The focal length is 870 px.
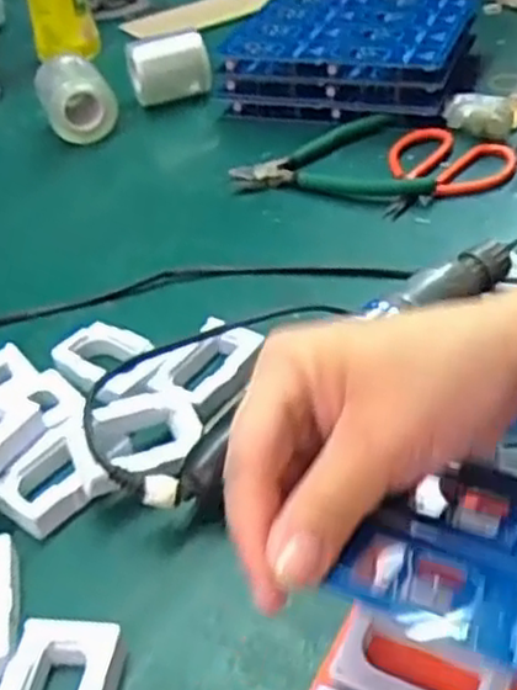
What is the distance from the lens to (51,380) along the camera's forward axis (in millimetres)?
468

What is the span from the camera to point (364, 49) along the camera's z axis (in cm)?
67.9

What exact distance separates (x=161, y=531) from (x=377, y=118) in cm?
41.7

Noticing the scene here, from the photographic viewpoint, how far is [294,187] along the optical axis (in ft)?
2.06

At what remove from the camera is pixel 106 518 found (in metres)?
0.41

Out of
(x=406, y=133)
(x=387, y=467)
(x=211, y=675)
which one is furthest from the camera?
(x=406, y=133)

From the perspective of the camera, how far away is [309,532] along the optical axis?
0.26m

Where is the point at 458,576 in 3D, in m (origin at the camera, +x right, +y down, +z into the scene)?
(0.060, 0.069, 0.260)

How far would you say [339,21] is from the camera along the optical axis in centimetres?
74.2

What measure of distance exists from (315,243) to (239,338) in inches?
4.67

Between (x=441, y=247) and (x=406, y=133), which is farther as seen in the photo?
(x=406, y=133)

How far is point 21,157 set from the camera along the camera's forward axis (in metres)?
0.75

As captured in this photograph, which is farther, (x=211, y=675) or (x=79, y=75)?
(x=79, y=75)

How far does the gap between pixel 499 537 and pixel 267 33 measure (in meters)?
0.58

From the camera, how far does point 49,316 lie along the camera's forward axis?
542mm

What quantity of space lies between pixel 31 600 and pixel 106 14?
0.81 m

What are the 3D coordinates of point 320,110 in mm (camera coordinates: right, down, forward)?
(52, -196, 714)

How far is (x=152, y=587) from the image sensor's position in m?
0.38

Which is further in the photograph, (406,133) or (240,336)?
(406,133)

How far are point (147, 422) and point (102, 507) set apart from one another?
0.04 m

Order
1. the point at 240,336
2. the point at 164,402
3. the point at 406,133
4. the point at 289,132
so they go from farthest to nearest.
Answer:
the point at 289,132
the point at 406,133
the point at 240,336
the point at 164,402

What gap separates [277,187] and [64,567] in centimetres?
33.2

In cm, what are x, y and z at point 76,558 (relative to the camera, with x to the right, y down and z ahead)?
(-8.2, 9.6, 39.9)
